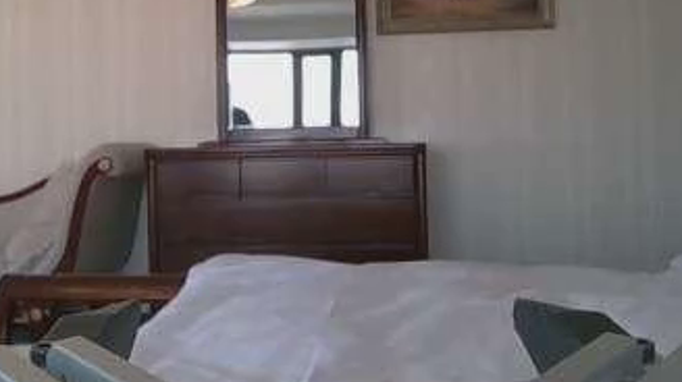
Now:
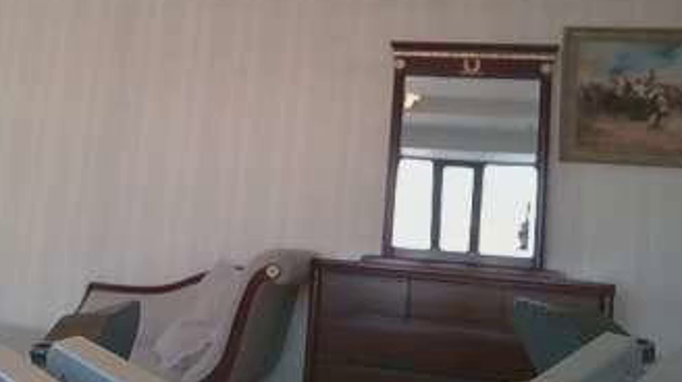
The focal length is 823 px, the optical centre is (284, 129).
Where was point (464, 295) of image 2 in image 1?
[295, 169]
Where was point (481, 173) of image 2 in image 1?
[305, 53]
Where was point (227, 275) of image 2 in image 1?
[68, 175]
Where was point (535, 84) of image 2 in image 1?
out of view
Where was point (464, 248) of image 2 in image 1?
[290, 123]
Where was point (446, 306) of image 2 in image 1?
[274, 180]
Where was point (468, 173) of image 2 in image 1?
[293, 54]
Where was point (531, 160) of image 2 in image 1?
[350, 37]
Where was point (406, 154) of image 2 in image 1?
[233, 42]
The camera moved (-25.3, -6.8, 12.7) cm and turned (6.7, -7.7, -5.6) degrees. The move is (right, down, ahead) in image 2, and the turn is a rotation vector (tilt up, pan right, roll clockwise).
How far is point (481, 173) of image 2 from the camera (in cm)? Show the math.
Match in image 1: (305, 53)
Lens distortion: small
Without the rotation = (305, 53) rotated by (-6.7, 7.7, 5.6) degrees = (419, 157)
Shift in x = 419 - 481 = -62 px
Pixels from centre = 419 - 284 = 135 px
Depth = (focal length * move right - pixels from centre * move ahead) / shift = (823 * (-25.3) - 135 * 12.7) / (-62) = (-20821.9 - 1714.5) / (-62) = -22536.4 / (-62) = 363.5 cm
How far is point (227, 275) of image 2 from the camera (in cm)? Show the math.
Match in image 1: (68, 175)
Lens distortion: small
Without the rotation = (68, 175) rotated by (-6.7, 7.7, 5.6) degrees = (173, 254)
Shift in x = 173 - 227 = -54 px
Pixels from centre = 173 - 284 = -111 px
Depth = (focal length * move right - pixels from centre * move ahead) / shift = (823 * (-25.3) - (-111) * 12.7) / (-54) = (-20821.9 - (-1409.7)) / (-54) = -19412.2 / (-54) = 359.5 cm
